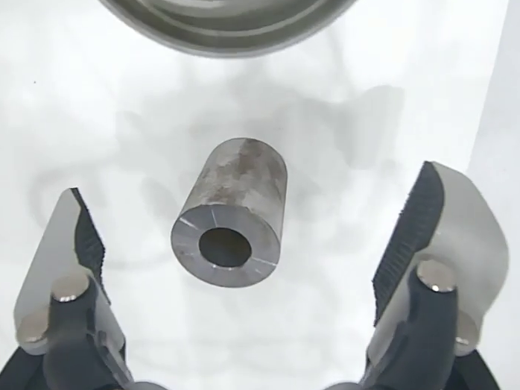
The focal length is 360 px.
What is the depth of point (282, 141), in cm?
15.5
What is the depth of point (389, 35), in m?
0.127
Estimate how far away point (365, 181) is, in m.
0.159
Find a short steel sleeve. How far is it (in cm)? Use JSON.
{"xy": [242, 212], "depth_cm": 11.5}
